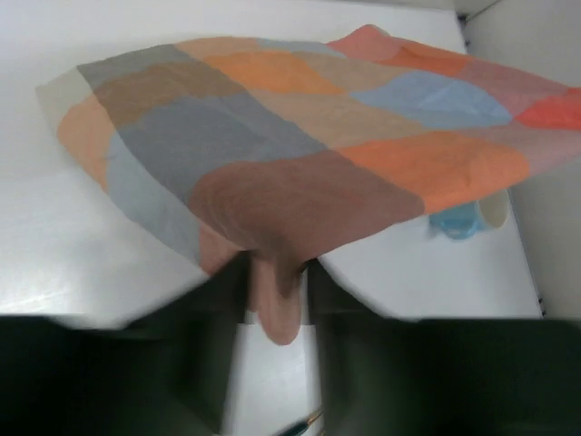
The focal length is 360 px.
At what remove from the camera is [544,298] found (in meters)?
0.812

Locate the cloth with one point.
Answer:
(300, 136)

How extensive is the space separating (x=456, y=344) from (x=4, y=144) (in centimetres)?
43.7

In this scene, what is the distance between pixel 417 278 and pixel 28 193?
54.5 centimetres

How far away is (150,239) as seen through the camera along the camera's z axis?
39.9 centimetres

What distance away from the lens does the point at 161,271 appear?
1.310 ft

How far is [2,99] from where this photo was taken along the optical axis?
34.8 centimetres

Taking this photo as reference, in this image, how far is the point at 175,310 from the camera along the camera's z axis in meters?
0.087

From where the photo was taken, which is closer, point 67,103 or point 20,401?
point 20,401

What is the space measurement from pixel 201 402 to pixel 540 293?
3.139 feet

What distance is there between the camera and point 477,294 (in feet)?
2.199

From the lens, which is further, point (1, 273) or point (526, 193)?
point (526, 193)

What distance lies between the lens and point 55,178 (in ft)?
1.186

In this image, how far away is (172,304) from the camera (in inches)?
3.51

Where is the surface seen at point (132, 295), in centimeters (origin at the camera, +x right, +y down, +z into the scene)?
(-17.1, 8.0, 38.3)

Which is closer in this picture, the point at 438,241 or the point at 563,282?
the point at 438,241

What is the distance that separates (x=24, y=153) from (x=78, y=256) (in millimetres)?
115

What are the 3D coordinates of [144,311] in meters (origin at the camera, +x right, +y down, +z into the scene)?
(-0.159, 0.098, 0.388)
